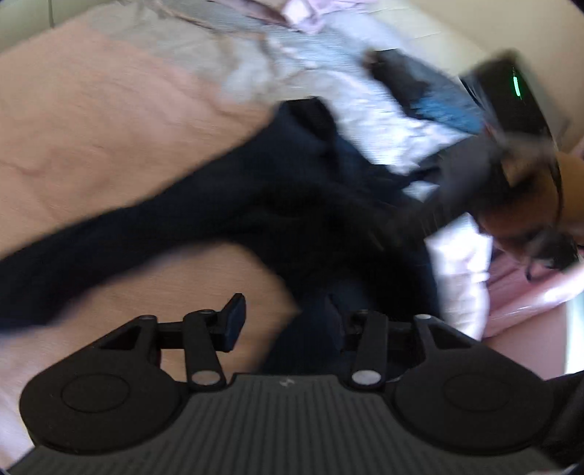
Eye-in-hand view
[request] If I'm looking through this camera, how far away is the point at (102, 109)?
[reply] 31 cm
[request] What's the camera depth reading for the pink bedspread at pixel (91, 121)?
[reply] 29 cm
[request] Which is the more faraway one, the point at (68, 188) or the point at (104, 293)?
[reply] the point at (68, 188)
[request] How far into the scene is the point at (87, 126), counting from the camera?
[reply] 29 cm
